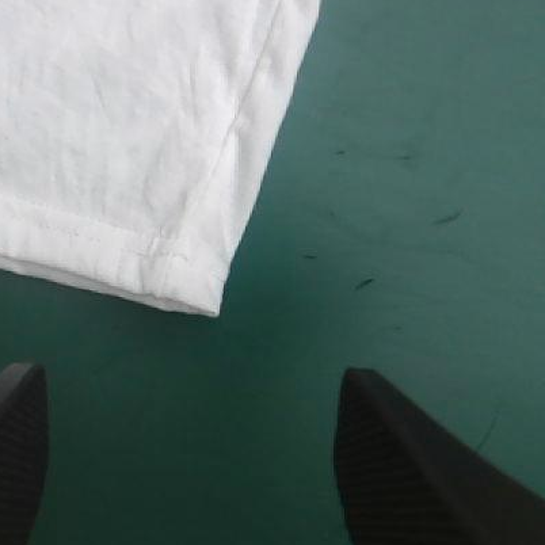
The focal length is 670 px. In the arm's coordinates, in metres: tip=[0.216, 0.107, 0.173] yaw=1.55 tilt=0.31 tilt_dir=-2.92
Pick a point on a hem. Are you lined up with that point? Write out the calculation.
Hem: at (191, 300)
Where the gripper would land: (211, 323)
Offset right in the image ≈ -0.005 m
Offset up in the image ≈ 0.009 m
Image right, in the arm's axes = (cos(yaw), sin(yaw)) = (cos(1.55), sin(1.55)) = (0.021, 1.000)
Image up, in the arm's axes = (-sin(yaw), cos(yaw)) = (-1.000, 0.021)
Move = offset right × image right + offset up × image up = -0.005 × (0.021, 1.000) + 0.009 × (-1.000, 0.021) = (-0.009, -0.005) m
Goal = tip + move = (0.216, 0.107) + (-0.009, -0.005) = (0.207, 0.102) m
Length of the move = √((-0.009)² + (-0.005)²) = 0.010 m
Lined up (within 0.02 m)? 0.010 < 0.02, so yes
